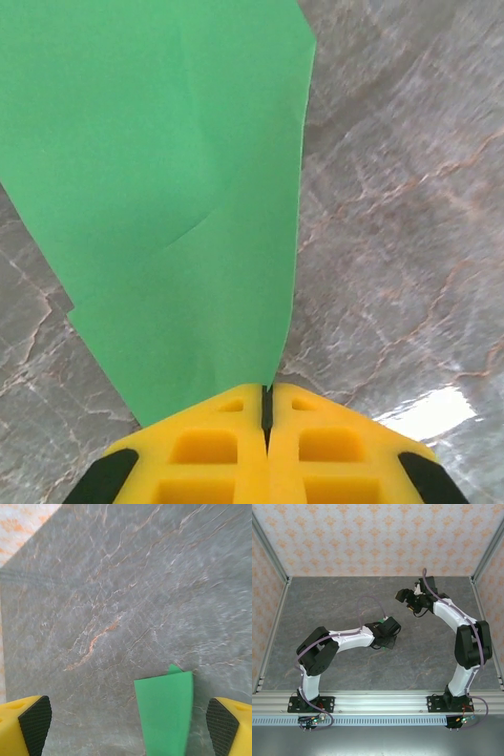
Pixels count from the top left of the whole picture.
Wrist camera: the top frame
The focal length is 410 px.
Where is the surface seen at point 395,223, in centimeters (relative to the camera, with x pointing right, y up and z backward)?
(4.2, 0.8, -12.0)

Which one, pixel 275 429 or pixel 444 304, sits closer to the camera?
pixel 275 429

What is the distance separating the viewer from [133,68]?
0.114 m

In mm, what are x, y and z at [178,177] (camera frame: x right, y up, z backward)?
(-20, 21, -116)

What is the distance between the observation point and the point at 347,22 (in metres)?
0.120

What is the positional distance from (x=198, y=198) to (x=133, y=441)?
0.221 feet

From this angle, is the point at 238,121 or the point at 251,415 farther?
the point at 238,121

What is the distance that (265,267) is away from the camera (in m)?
0.117

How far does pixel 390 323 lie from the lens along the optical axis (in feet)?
0.391

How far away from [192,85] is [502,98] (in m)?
0.092

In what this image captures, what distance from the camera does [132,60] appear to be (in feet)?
0.373

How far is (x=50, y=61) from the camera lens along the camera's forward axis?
0.368ft

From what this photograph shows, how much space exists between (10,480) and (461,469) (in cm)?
12.8

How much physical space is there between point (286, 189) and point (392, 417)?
0.239 feet

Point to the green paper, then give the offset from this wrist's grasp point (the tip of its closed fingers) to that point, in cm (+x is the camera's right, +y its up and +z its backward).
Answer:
(172, 189), offset (-2.5, 5.2, -2.2)

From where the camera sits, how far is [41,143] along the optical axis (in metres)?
0.113

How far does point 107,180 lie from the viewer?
0.114 m
